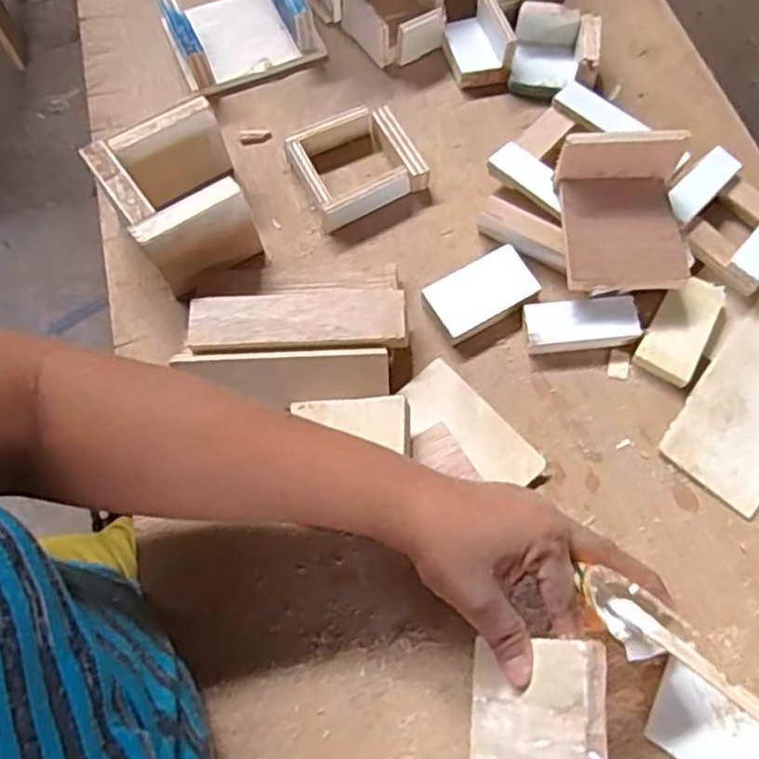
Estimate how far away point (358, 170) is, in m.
0.553
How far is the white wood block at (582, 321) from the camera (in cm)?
50.4
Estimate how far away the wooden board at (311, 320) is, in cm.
48.4
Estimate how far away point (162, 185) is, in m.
0.477
